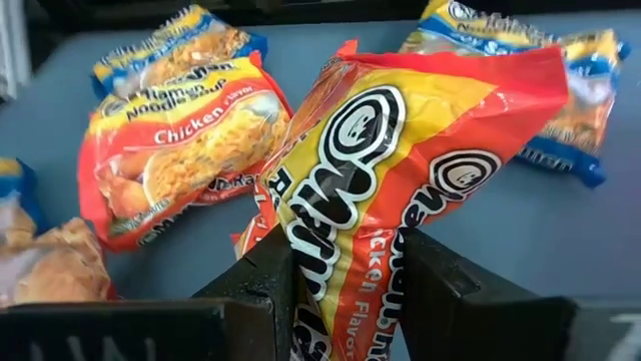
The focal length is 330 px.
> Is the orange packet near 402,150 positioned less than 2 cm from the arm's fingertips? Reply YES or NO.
NO
